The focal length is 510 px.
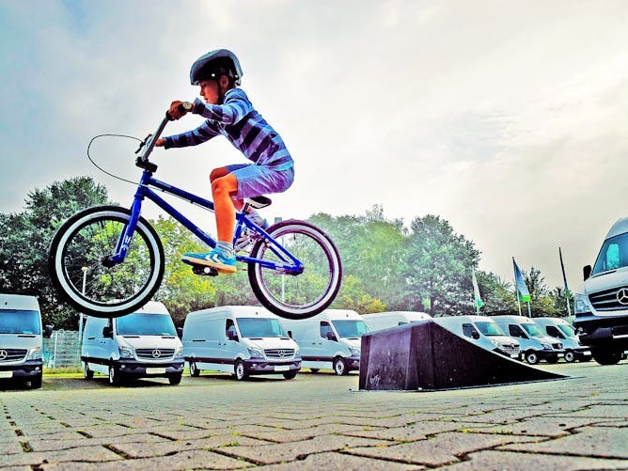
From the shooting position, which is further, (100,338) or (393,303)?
(393,303)

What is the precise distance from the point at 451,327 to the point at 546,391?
54.5 feet

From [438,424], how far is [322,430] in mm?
633

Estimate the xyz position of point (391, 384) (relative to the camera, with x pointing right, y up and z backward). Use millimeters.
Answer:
(1096, -2114, -7181)

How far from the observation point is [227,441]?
2547mm

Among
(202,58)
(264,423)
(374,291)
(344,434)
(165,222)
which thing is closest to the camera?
(344,434)

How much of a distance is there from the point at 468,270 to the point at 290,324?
31.5m

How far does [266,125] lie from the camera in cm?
416

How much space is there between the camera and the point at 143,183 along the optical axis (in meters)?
4.14

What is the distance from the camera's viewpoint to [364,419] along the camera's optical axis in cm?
323

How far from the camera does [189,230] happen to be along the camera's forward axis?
14.2 ft

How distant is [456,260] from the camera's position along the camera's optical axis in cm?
4846

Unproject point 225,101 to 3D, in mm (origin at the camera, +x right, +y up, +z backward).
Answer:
(-688, 1040, -3908)

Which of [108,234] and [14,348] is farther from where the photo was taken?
[14,348]

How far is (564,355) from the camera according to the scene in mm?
23031

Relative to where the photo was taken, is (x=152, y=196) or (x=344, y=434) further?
(x=152, y=196)

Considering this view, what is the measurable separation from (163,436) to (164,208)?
1.96 meters

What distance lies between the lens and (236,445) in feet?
7.93

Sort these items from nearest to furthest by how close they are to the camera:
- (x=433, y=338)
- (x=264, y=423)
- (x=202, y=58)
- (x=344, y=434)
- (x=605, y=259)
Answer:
(x=344, y=434) < (x=264, y=423) < (x=202, y=58) < (x=433, y=338) < (x=605, y=259)

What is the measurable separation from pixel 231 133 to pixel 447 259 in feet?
152

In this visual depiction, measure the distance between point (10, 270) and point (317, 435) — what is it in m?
9.99

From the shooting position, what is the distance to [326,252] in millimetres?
4772

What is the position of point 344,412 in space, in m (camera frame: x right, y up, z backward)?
(0.23, -1.33, -3.82)
